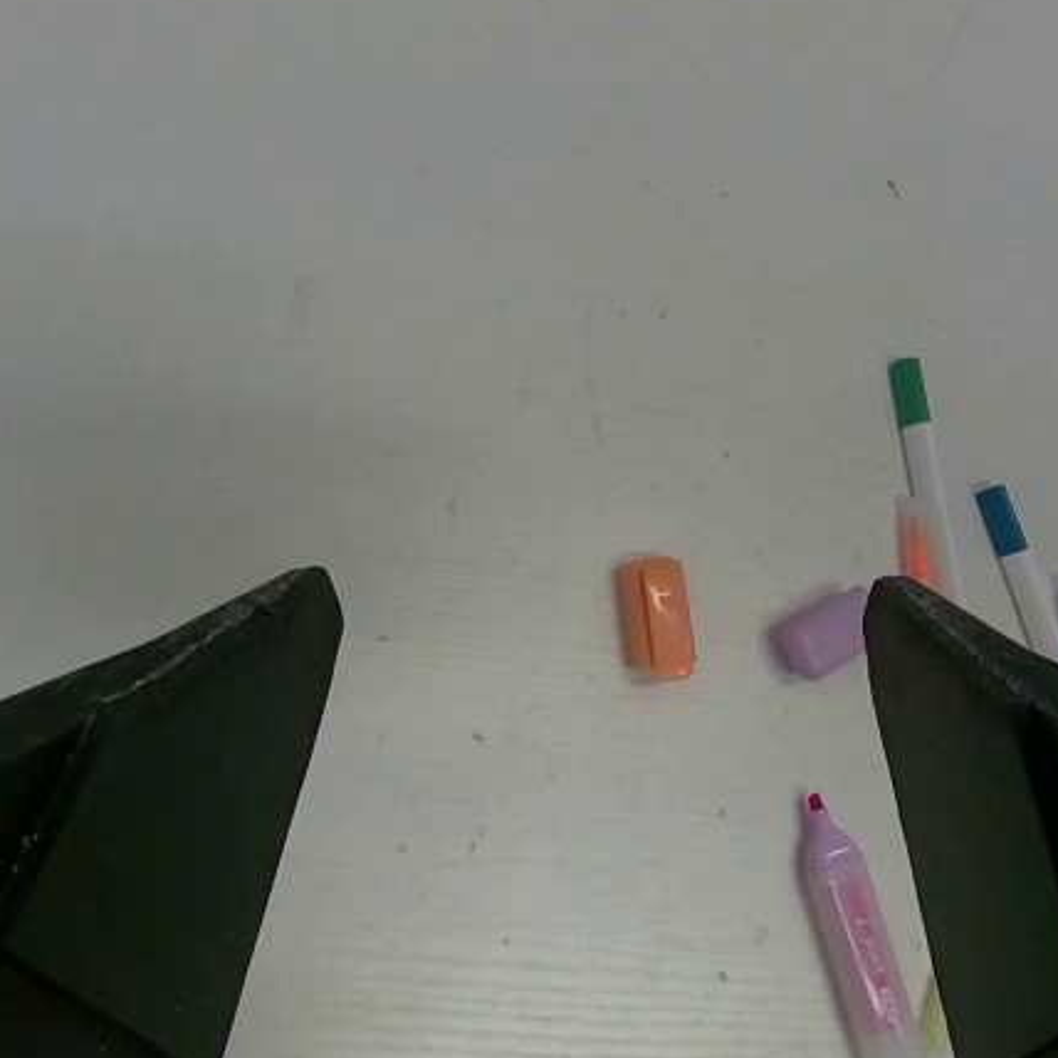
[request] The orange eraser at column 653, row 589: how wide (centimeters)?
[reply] 2.4 cm.
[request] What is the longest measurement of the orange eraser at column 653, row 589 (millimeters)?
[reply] 45 mm.
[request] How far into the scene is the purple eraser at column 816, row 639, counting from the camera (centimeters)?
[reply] 36.8 cm.
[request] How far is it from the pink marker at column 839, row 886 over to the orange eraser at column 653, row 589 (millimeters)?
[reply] 128 mm.
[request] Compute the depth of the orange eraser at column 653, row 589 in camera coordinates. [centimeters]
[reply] 35.4 cm.
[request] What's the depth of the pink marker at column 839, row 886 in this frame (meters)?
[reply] 0.353 m.
